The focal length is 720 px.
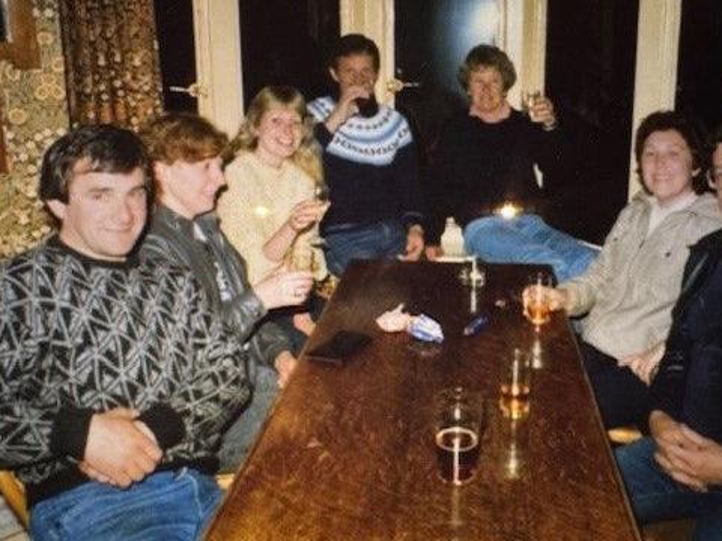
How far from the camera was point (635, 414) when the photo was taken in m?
2.88

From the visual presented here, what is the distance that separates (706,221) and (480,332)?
110cm

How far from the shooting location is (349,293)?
3009 millimetres

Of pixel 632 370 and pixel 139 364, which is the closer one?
pixel 139 364

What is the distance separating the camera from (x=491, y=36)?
4.97 meters

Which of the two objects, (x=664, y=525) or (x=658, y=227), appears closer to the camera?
(x=664, y=525)

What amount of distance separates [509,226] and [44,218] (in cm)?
240

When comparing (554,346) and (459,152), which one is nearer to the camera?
(554,346)

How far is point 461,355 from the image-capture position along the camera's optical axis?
2310 mm

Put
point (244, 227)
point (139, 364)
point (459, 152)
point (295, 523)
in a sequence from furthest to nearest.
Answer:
1. point (459, 152)
2. point (244, 227)
3. point (139, 364)
4. point (295, 523)

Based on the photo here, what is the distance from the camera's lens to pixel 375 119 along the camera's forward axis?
14.4ft

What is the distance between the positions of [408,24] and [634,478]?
3607 millimetres

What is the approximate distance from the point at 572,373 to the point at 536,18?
3429 millimetres

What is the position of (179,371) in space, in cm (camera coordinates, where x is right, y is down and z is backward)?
(-55, 31, -223)

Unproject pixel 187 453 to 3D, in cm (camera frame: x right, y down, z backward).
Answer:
(-52, 55, -220)

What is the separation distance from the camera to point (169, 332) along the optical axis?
222cm

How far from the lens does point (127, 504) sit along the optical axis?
2.06 meters

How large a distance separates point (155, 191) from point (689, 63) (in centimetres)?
349

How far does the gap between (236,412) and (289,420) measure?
0.61 meters

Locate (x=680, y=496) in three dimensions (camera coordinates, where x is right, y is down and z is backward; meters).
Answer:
(1.01, 0.72, -2.21)

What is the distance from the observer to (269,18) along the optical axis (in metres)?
4.89

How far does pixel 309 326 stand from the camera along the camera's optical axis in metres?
3.72

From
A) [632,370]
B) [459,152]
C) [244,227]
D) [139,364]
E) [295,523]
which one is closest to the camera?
[295,523]
